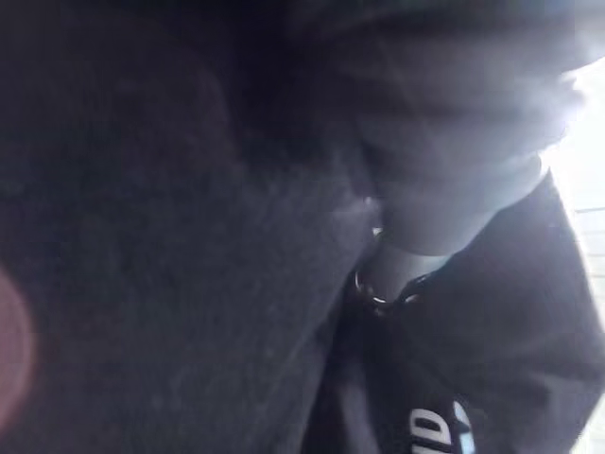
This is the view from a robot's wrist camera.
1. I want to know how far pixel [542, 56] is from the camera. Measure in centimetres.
~6.1 centimeters.
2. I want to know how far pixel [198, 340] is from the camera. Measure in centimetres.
~6.5 centimeters.
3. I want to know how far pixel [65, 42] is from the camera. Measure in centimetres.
~6.7 centimeters.
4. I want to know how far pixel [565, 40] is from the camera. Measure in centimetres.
~6.5 centimeters.
